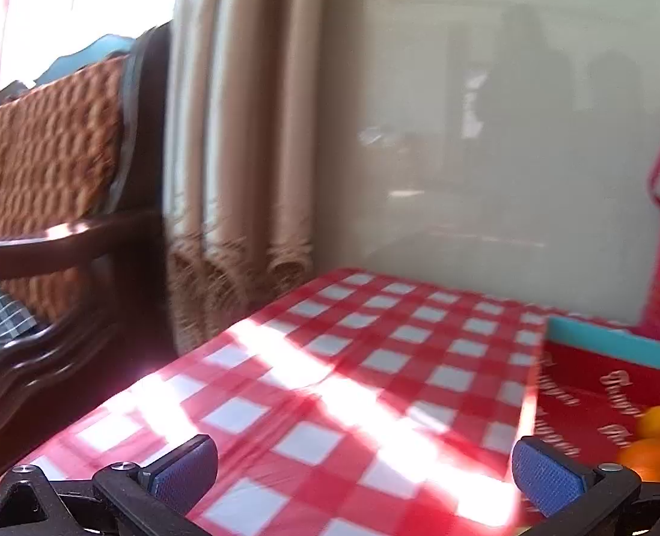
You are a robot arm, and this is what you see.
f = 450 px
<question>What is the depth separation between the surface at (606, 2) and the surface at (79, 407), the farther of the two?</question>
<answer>The surface at (79, 407) is 12.3 cm farther back.</answer>
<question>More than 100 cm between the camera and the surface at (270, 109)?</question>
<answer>no</answer>
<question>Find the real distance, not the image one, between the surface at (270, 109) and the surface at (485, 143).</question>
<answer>It's about 29.5 cm.</answer>
